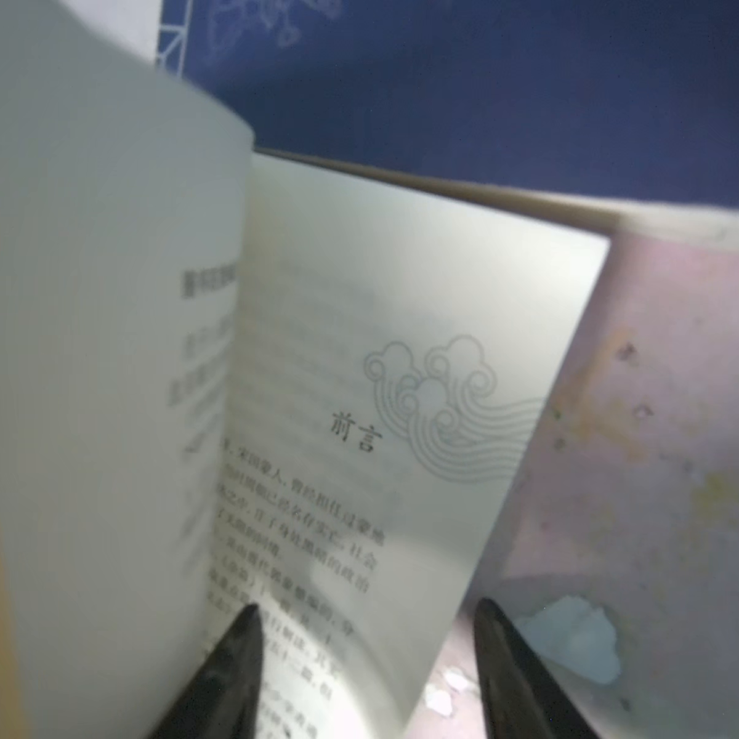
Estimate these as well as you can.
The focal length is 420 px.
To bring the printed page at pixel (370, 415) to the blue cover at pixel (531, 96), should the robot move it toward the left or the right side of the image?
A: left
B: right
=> B
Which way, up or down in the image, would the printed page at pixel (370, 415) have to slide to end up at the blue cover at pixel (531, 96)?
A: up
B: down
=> A
